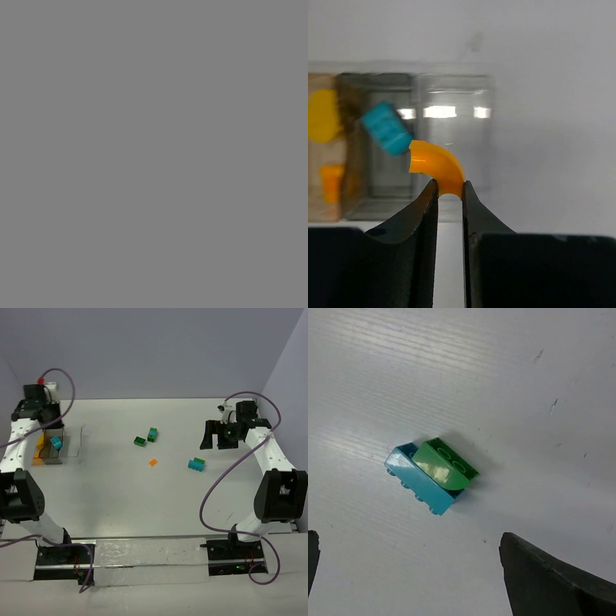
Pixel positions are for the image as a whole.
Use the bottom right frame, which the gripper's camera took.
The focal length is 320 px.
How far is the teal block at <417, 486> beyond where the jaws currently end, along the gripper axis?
Around 90 mm forward.
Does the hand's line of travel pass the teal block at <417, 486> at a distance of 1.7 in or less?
No.
